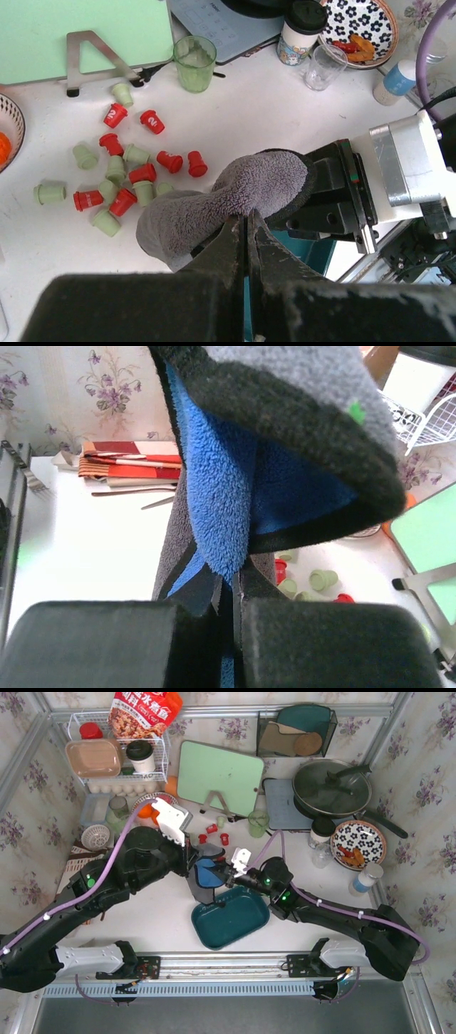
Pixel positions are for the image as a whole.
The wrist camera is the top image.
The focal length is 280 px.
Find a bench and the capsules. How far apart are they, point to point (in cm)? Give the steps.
Bench: at (271, 115), depth ≈ 60.3 cm
Capsules: at (143, 173), depth ≈ 49.8 cm
Offset in the image plane ≈ 27.4 cm
Depth offset = 60.3 − 49.8 = 10.5 cm
Distance = √(offset in the image plane² + depth offset²) = √(27.4² + 10.5²) = 29.3 cm
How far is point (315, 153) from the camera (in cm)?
21.2
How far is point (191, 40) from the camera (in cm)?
55.5
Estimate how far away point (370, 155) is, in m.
0.183
